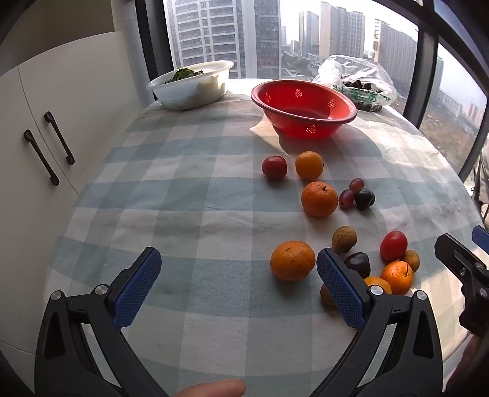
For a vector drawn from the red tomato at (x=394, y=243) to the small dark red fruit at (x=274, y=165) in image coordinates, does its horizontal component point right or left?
left
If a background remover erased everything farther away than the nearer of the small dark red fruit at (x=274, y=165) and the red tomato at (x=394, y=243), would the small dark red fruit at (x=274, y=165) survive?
no
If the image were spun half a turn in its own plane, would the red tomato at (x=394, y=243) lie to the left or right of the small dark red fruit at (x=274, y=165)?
left
